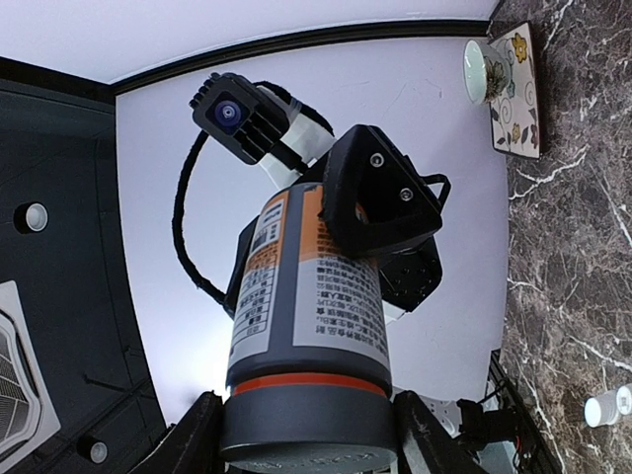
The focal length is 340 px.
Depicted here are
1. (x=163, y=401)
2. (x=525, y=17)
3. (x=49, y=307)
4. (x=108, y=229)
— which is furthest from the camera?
(x=108, y=229)

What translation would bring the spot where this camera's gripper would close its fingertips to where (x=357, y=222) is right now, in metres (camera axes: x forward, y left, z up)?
(0.032, -0.019, 0.058)

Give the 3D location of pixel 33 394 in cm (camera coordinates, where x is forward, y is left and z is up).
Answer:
(131.7, 152.6, -87.4)

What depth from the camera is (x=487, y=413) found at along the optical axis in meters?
0.487

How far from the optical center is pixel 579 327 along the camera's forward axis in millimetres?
324

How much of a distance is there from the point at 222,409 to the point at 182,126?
785 millimetres

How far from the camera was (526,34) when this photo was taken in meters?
0.356

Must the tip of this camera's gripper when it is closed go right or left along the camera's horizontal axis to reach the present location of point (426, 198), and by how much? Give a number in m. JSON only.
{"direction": "right", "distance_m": 0.062}

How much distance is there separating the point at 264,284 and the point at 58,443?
2705mm

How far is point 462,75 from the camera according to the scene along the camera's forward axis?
607 mm

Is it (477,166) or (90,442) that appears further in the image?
(90,442)

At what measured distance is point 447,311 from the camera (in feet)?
2.256

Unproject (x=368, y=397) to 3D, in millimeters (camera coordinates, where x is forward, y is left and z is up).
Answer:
(80, -16, -41)

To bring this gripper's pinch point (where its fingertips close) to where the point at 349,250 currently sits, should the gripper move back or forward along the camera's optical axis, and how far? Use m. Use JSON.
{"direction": "forward", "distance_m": 0.021}

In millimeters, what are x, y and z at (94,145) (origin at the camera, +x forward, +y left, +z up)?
(2458, 1833, 795)

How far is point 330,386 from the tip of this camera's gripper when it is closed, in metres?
0.022

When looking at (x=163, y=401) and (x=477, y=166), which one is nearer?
(x=477, y=166)

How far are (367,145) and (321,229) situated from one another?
67 mm

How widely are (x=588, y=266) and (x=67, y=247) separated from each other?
2.816m

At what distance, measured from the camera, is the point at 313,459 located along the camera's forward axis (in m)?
0.078

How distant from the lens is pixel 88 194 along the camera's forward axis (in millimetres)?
2409

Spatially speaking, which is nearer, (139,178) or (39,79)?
(139,178)

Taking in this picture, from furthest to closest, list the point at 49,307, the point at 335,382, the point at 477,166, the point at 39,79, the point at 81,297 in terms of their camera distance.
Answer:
the point at 81,297
the point at 49,307
the point at 39,79
the point at 477,166
the point at 335,382

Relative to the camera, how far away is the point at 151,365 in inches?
34.73

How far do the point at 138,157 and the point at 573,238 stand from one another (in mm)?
923

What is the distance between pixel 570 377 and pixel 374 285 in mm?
426

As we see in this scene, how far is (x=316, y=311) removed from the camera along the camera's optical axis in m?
0.096
